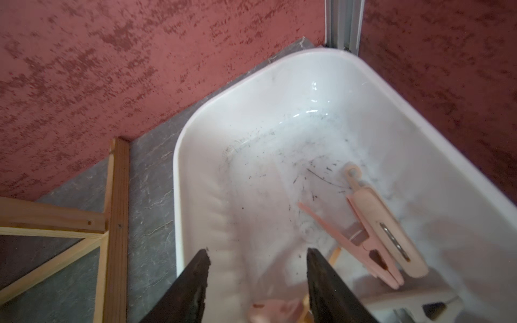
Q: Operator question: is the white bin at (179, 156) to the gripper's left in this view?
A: Yes
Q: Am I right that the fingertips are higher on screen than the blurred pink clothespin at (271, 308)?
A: Yes
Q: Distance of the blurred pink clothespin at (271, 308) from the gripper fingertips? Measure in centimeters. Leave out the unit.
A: 6.6
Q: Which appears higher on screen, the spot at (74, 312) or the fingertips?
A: The fingertips
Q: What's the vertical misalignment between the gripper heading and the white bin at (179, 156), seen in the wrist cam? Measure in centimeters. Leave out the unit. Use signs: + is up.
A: +1.6
